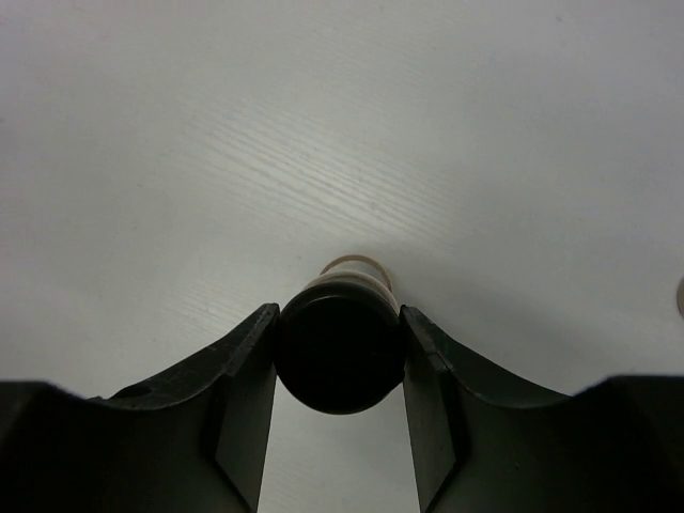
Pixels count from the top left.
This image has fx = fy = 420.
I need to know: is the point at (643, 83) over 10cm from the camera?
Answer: Yes
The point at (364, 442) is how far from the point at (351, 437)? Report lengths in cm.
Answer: Approximately 0.9cm
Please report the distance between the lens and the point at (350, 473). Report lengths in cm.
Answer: Approximately 25.1cm
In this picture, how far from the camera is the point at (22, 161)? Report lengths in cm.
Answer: Approximately 26.4cm
